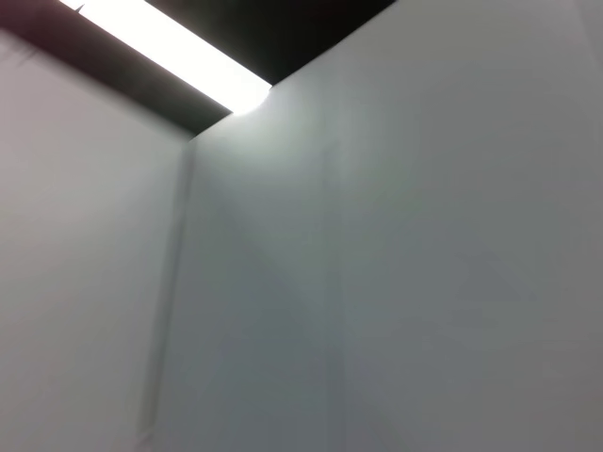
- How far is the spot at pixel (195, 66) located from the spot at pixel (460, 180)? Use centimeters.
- 62.9 centimeters.
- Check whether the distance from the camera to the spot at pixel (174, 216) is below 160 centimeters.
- Yes.
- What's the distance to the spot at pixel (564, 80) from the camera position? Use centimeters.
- 58.1 centimeters.
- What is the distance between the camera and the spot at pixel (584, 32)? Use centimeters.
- 57.9 centimeters.
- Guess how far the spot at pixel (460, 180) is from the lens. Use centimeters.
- 62.9 centimeters.
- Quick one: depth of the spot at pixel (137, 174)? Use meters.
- 1.060 meters.
